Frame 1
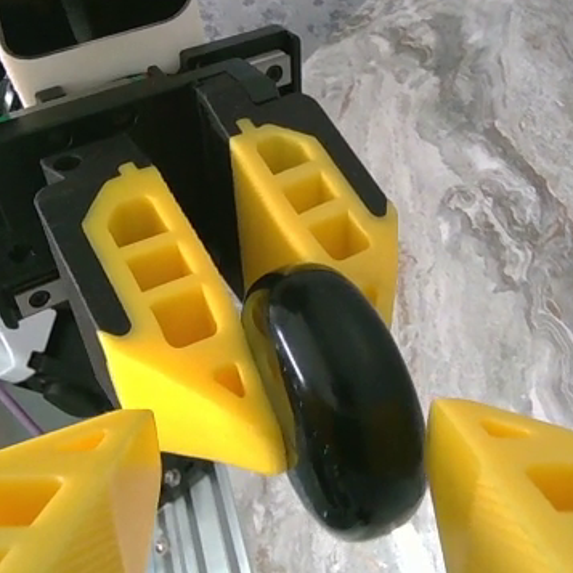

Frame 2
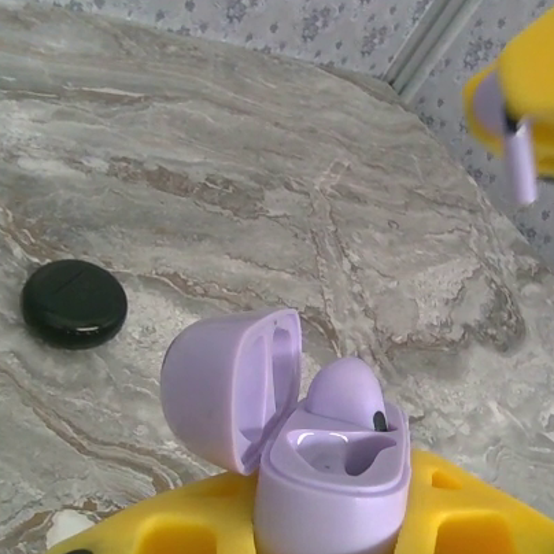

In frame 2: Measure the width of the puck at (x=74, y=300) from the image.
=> Maybe 4.7 cm.
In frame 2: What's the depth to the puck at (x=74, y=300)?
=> I'd say 25.7 cm.
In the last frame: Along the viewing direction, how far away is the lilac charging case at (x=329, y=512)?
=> The depth is 6.3 cm.
